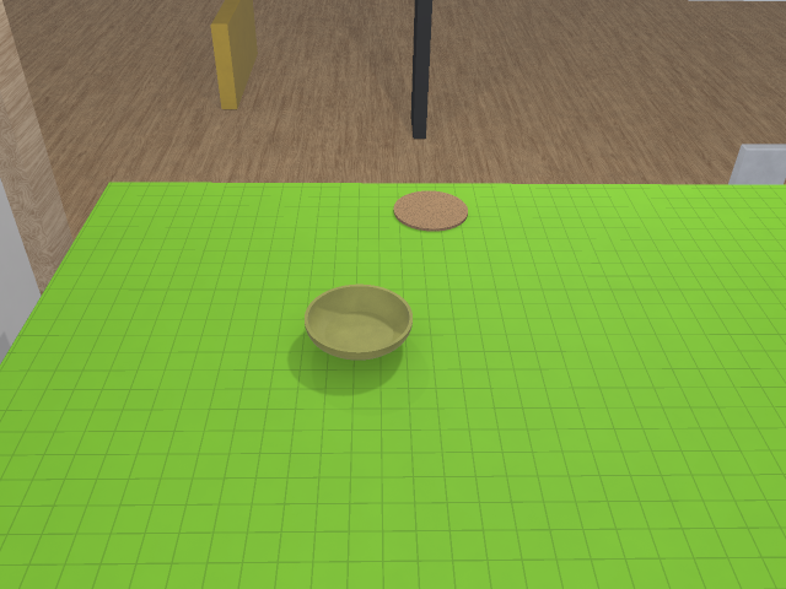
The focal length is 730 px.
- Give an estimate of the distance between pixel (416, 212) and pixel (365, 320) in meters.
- 0.237 m
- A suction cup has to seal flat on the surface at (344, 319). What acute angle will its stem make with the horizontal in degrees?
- 88°
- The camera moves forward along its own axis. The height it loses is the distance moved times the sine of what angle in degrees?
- 37°
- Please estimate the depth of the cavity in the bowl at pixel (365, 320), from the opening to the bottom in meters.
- 0.022 m
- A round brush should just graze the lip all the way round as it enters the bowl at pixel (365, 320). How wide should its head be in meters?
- 0.104 m
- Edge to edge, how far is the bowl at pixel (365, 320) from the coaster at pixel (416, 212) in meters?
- 0.170 m
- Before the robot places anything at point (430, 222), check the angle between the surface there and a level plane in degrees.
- 2°
